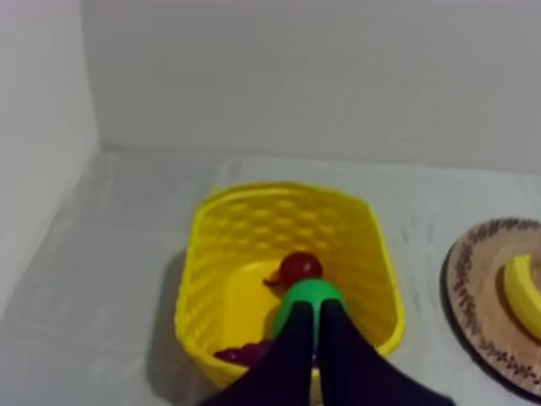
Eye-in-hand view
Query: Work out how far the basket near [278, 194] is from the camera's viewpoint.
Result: about 17.7 inches
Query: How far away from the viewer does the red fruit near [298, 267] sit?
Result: about 17.4 inches
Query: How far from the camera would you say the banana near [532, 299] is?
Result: about 15.5 inches
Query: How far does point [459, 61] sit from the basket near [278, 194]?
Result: about 14.9 inches
